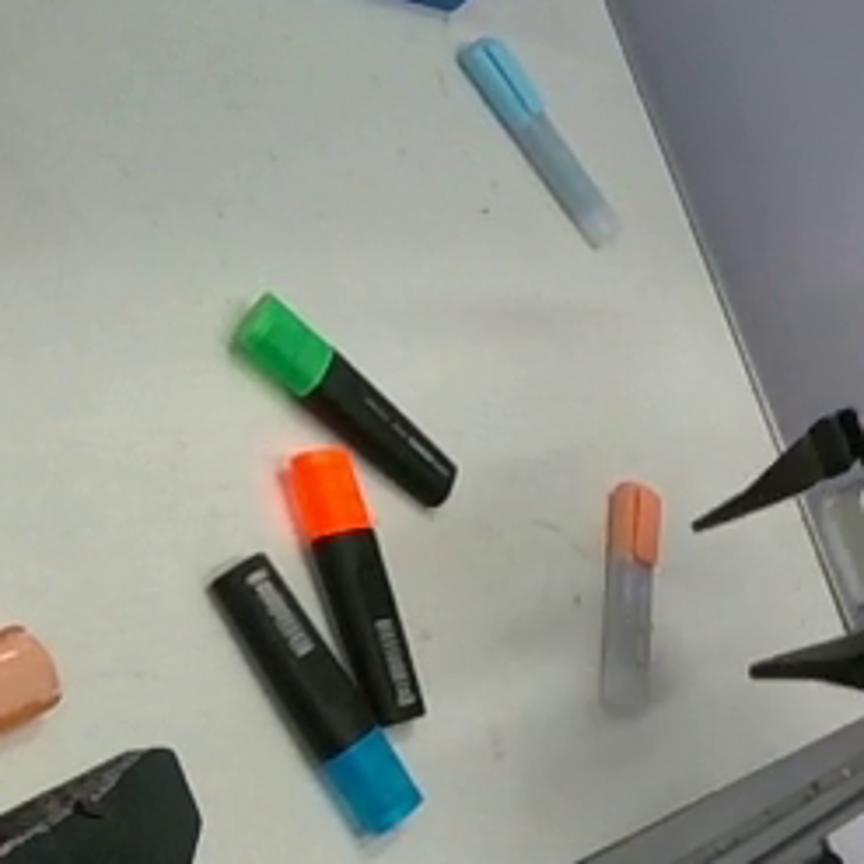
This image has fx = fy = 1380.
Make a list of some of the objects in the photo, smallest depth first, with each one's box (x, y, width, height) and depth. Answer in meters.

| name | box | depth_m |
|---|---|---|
| black highlighter blue cap | [322, 731, 101, 105] | 0.478 |
| black highlighter green cap | [231, 294, 227, 213] | 0.506 |
| orange capped clear marker | [598, 483, 63, 231] | 0.651 |
| light blue marker | [458, 38, 165, 210] | 0.678 |

